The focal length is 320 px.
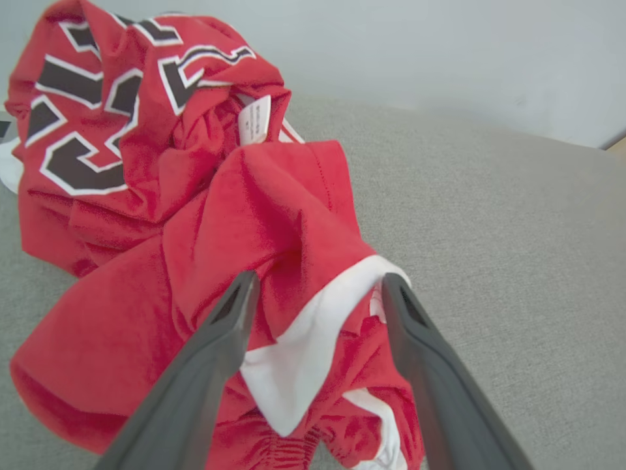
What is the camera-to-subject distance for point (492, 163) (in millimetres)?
359

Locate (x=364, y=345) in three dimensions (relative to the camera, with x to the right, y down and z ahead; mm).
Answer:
(19, 41, 116)

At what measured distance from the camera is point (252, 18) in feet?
1.528

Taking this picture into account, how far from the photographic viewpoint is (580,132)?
72.1 cm

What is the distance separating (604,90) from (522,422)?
2.465 ft

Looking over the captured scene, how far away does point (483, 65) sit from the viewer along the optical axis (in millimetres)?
569

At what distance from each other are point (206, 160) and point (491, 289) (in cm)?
23.2

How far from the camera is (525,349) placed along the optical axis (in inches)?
9.01

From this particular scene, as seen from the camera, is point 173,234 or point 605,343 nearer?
point 173,234

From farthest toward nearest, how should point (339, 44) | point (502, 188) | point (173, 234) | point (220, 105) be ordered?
point (339, 44) > point (502, 188) > point (220, 105) > point (173, 234)

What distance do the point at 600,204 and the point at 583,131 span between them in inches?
18.51

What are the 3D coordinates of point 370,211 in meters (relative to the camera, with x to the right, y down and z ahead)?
(0.046, -0.019, 0.263)

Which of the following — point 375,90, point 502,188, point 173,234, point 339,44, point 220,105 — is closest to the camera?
point 173,234

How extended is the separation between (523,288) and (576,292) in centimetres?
6.6

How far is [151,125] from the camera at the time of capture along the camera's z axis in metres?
0.142

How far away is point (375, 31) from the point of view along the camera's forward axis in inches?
19.83

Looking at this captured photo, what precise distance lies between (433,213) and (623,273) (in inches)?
9.23

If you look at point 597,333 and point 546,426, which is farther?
point 597,333

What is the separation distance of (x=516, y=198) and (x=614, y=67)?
0.521m

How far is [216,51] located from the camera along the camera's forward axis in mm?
157

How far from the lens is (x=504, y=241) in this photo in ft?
0.941

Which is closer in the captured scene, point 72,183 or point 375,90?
point 72,183

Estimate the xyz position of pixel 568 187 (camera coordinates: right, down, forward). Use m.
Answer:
(0.317, -0.059, 0.385)
